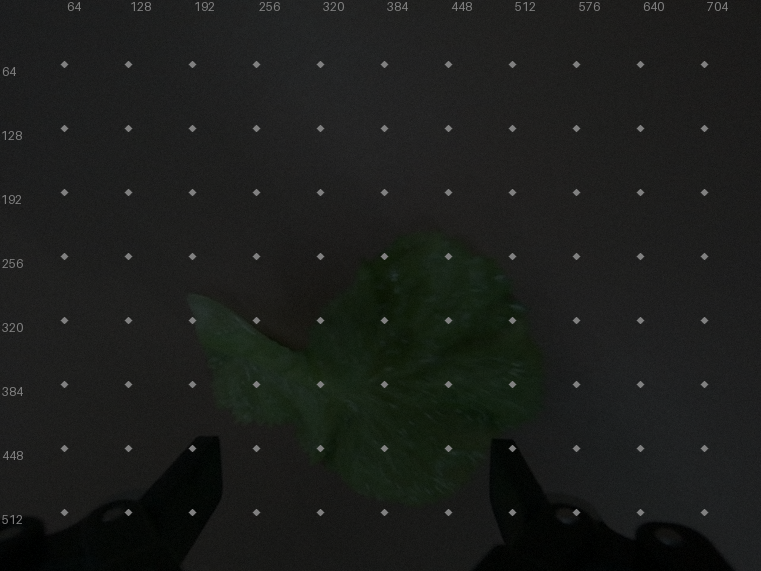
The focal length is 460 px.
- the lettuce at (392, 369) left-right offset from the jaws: 0.014 meters right
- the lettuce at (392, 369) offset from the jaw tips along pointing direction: 0.055 meters
